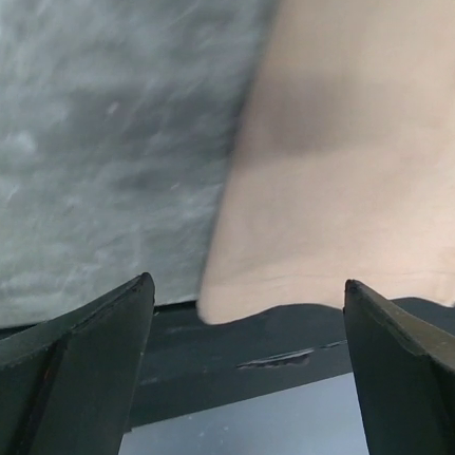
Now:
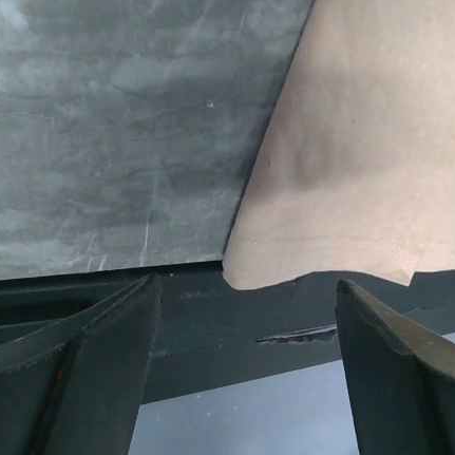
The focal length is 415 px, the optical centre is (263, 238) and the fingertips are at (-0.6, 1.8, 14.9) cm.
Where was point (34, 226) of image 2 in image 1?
[44, 282]
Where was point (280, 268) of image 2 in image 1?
[246, 304]
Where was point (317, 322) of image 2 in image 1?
[290, 348]
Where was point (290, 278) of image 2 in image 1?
[257, 312]
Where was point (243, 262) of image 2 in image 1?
[215, 301]
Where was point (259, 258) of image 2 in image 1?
[228, 296]
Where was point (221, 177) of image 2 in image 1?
[189, 236]
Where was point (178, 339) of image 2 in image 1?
[166, 367]
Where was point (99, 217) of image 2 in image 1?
[94, 272]
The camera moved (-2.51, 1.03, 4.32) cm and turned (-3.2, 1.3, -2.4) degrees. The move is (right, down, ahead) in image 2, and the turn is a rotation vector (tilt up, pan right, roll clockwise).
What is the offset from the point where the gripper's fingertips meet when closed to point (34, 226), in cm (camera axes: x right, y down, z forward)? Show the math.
Match in image 1: (44, 282)
Lens distortion: small
Without the rotation = (44, 282) rotated by (3.2, -1.3, 2.4) degrees = (31, 250)
Shift in y = 250 - 226 = 24 px
Pixels from centre = 250 - 238 = 12 px
Depth = (focal length · move down - pixels from centre · move ahead) / shift = (415 · 1.03 - 12 · 4.32) / 24 = (427.45 - 51.84) / 24 = 375.61 / 24 = 15.7 cm
Right of the camera = (x - centre x) · depth / focal length = (34 - 263) · 15.7 / 415 = -8.7 cm
Down from the camera = (y - centre y) · depth / focal length = (226 - 238) · 15.7 / 415 = -0.5 cm
Offset = (right, down, depth) - fingertips = (-8.7, -0.5, 15.7) - (-0.6, 1.8, 14.9) = (-8.1, -2.3, 0.8) cm
Between the fingers? no
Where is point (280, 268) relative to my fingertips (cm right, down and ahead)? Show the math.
Match in image 1: (246, 304)
Lens distortion: small
Without the rotation = (246, 304) rotated by (3.2, -1.3, 2.4) degrees = (234, 280)
Shift in x = 234 - 280 = -46 px
Pixels from centre = 234 - 263 = -29 px
Depth = (focal length · move right - pixels from centre · move ahead) / shift = (415 · (-2.51) - (-29) · 4.32) / (-46) = (-1041.65 - (-125.28)) / (-46) = -916.37 / (-46) = 19.9 cm
Right of the camera = (x - centre x) · depth / focal length = (280 - 263) · 19.9 / 415 = 0.8 cm
Down from the camera = (y - centre y) · depth / focal length = (268 - 238) · 19.9 / 415 = 1.4 cm
Offset = (right, down, depth) - fingertips = (0.8, 1.4, 19.9) - (-0.6, 1.8, 14.9) = (1.4, -0.4, 5.0) cm
Between the fingers? no
